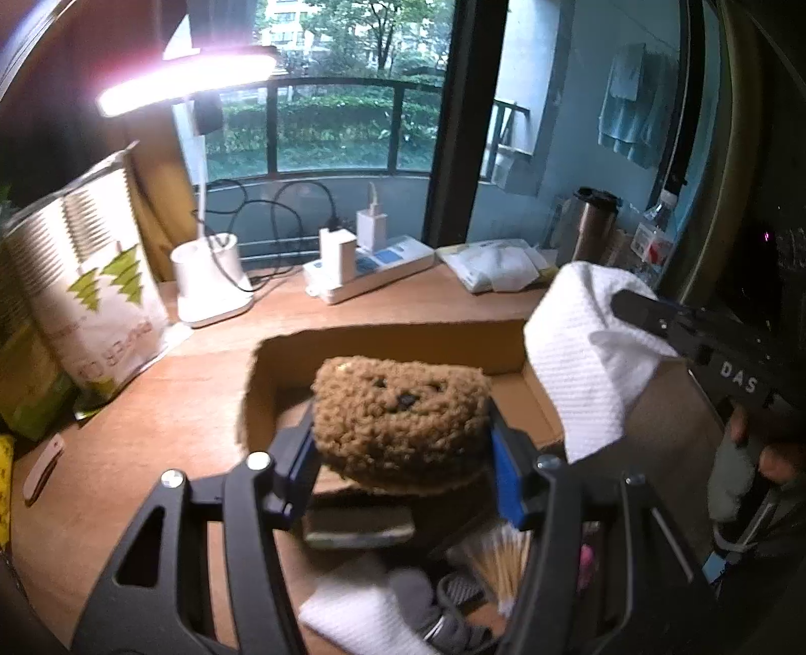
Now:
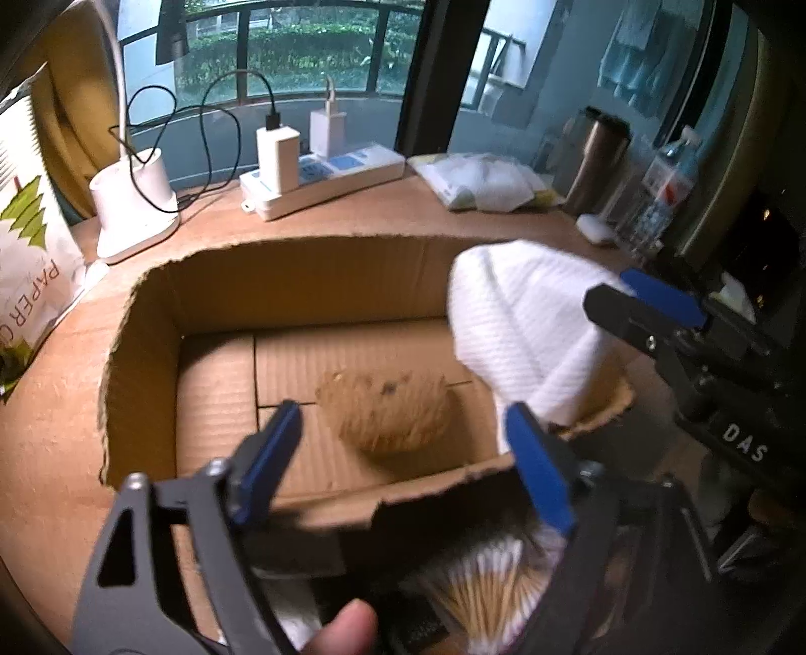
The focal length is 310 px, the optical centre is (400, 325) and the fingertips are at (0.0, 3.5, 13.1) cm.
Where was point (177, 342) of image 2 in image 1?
[274, 394]
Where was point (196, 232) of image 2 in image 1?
[270, 309]
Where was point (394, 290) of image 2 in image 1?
[437, 360]
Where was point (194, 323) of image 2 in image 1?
[288, 381]
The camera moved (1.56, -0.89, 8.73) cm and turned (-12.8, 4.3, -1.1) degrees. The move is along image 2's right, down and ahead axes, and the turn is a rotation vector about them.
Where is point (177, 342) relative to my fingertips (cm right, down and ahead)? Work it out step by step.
Same point in image 1: (274, 394)
Lens distortion: too large to triangulate
Depth ≈ 16.7 cm
Right of the camera ≈ -14.9 cm
Down from the camera ≈ 1.1 cm
Offset = (right, down, depth) − fingertips = (-14.9, 1.1, 16.7) − (0.0, 3.5, 13.1) = (-14.9, -2.4, 3.6) cm
Between the fingers? no
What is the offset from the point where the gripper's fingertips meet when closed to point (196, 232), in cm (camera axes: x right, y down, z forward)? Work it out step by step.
Same point in image 1: (270, 309)
Lens distortion: too large to triangulate
Depth ≈ 24.9 cm
Right of the camera ≈ -20.4 cm
Down from the camera ≈ -9.2 cm
Offset = (right, down, depth) − fingertips = (-20.4, -9.2, 24.9) − (0.0, 3.5, 13.1) = (-20.4, -12.7, 11.8) cm
Between the fingers? no
